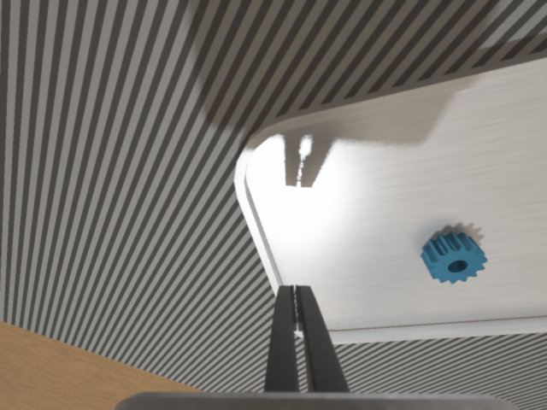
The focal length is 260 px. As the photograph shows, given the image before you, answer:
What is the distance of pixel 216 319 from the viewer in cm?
25.9

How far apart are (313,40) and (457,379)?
36.6 cm

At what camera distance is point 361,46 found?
124mm

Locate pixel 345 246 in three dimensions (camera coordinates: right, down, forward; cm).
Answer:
(5.3, 3.0, 19.0)

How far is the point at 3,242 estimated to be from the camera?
22.0 cm

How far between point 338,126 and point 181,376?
362 millimetres

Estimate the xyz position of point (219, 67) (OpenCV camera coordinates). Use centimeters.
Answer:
(-2.8, -7.0, 13.4)

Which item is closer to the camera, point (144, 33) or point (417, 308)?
point (144, 33)

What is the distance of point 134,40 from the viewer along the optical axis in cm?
13.0

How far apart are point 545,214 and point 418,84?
12.5 centimetres

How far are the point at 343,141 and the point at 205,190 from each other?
94 millimetres

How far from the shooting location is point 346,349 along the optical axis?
27.2 cm

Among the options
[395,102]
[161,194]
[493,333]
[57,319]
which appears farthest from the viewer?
[57,319]

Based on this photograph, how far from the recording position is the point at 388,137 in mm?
144

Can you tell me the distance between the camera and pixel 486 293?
205 millimetres

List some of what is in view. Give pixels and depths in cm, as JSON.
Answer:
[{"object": "tray", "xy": [406, 193], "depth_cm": 16.2}, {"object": "gear", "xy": [451, 252], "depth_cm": 16.6}]

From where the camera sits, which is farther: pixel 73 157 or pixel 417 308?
pixel 417 308

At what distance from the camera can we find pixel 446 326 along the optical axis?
0.750ft
